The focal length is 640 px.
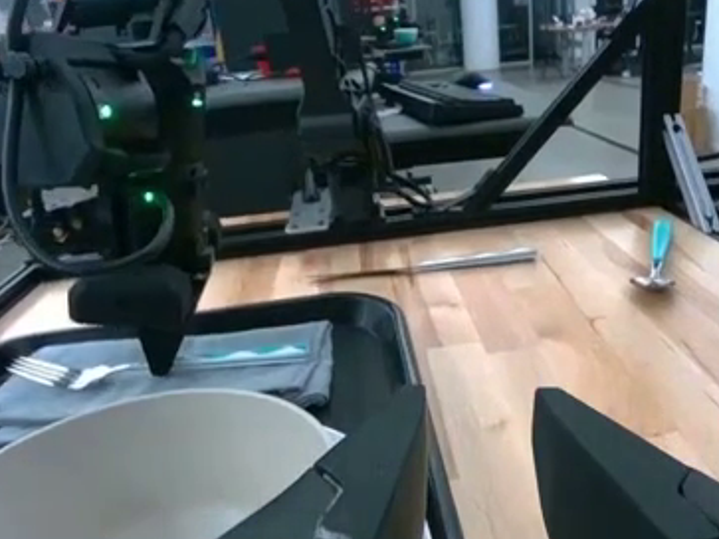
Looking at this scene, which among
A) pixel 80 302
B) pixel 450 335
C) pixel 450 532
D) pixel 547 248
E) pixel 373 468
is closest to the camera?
pixel 373 468

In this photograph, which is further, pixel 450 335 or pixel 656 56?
pixel 656 56

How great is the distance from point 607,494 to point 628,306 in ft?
1.59

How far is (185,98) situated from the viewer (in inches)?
15.35

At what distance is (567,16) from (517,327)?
427.1cm

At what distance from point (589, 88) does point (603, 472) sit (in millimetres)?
732

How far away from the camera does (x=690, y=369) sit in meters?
0.42

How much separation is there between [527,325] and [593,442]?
1.438ft

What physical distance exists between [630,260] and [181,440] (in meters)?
0.44

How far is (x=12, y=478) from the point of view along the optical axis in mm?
318

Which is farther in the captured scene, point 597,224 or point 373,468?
point 597,224

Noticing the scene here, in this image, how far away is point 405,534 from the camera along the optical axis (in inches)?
2.95

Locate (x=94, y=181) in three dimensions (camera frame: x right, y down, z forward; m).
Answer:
(-0.136, -0.045, 0.350)

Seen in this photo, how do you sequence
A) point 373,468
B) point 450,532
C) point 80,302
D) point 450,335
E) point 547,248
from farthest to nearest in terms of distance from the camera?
point 547,248
point 450,335
point 80,302
point 450,532
point 373,468

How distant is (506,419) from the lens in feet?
1.31

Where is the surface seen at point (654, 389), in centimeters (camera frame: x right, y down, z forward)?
(19.7, 8.0, 40.6)

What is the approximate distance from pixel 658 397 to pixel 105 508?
13.07 inches

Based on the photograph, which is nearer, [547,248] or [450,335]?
[450,335]

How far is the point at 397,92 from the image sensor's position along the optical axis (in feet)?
3.76

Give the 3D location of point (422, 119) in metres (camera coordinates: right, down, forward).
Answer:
(0.108, -0.246, 1.070)

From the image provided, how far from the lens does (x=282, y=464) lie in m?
0.33

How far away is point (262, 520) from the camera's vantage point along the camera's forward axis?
0.06 metres

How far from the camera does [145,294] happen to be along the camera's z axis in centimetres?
39.4
